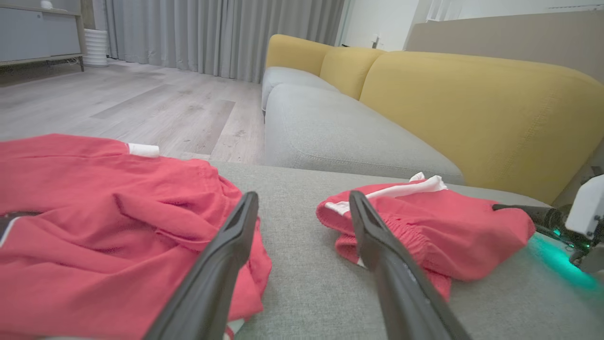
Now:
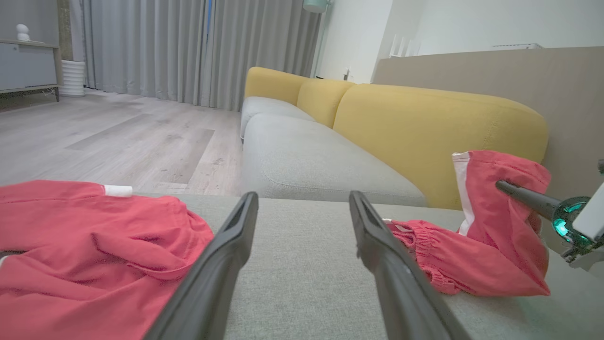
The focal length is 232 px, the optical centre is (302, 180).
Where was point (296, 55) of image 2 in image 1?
[321, 22]
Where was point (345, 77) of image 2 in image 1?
[374, 45]
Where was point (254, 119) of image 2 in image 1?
[276, 89]
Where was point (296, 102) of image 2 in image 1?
[319, 72]
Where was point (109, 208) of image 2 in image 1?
[134, 168]
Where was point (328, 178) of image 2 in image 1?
[360, 150]
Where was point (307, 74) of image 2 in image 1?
[332, 42]
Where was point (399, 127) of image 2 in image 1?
[437, 98]
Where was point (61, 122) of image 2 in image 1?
[86, 91]
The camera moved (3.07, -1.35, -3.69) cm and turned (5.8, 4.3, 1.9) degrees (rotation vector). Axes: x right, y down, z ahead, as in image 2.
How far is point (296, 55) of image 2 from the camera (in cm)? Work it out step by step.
Same point in image 1: (321, 22)
Lens distortion: small
Corrected for the turn = (321, 22) rotated by (-5.8, -4.3, -1.9) degrees = (298, 54)
Disparity in x = 298 − 296 = 2 px, too small to triangulate
Depth by eye ≈ 330.4 cm
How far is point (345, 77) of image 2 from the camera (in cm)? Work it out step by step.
Same point in image 1: (374, 45)
Lens distortion: small
Corrected for the turn = (374, 45) rotated by (-5.8, -4.3, -1.9) degrees = (348, 75)
Disparity in x = 348 − 345 = 3 px, too small to triangulate
Depth by eye ≈ 225.0 cm
